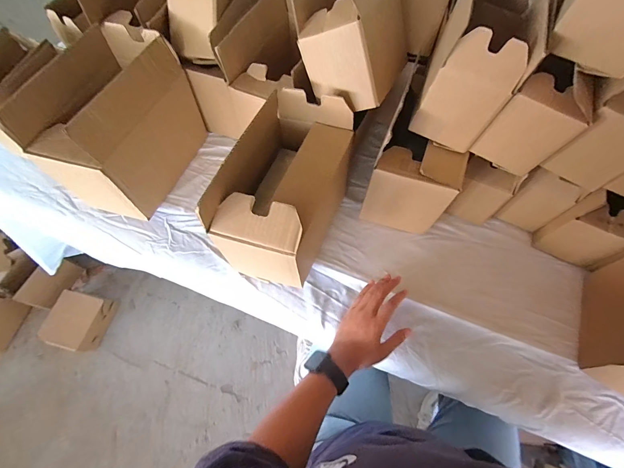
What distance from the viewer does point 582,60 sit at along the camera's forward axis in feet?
1.17

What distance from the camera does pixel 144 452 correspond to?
960mm

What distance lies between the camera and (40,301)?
1057 millimetres

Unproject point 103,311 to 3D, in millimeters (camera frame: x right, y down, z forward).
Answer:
(-733, 274, 1069)

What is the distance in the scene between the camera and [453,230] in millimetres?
599

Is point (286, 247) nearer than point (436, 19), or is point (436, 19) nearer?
point (286, 247)

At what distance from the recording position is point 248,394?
3.374 ft

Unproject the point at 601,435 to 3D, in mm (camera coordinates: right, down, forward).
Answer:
(449, 312, 468)

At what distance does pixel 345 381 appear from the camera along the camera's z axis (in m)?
0.44

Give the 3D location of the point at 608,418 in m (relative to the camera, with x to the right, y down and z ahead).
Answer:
(0.470, 0.292, 0.478)

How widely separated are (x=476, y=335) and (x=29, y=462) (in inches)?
52.59

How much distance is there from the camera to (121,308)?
1137 mm

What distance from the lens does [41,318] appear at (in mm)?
1095

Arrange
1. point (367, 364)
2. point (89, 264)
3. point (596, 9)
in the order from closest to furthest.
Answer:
point (596, 9)
point (367, 364)
point (89, 264)

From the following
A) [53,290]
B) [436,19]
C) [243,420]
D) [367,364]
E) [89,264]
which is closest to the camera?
[367,364]

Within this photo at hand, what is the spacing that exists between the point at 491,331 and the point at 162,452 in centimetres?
104.0

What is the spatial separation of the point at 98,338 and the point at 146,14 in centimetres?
103.9

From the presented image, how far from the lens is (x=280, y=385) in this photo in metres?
1.05

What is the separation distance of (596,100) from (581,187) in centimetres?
13.6

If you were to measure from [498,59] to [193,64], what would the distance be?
0.48 meters

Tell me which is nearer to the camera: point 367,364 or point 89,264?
point 367,364

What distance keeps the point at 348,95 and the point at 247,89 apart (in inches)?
7.68
